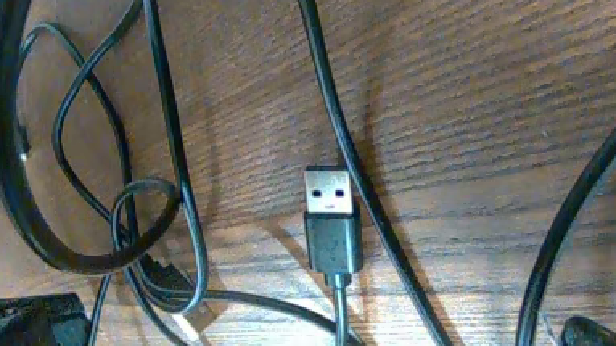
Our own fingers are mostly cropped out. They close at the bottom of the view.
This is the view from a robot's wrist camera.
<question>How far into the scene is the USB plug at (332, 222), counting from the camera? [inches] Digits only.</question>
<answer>5.6</answer>
